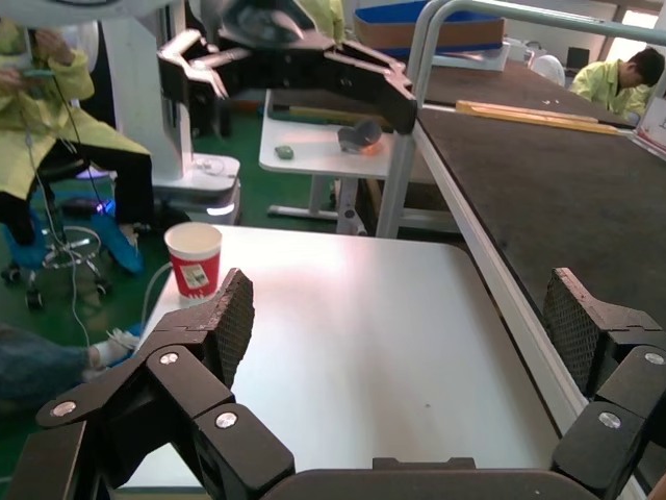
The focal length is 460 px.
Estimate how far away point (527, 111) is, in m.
1.259
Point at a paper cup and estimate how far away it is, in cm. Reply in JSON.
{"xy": [194, 239], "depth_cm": 74.9}
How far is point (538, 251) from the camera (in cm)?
61.9
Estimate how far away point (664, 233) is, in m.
0.707
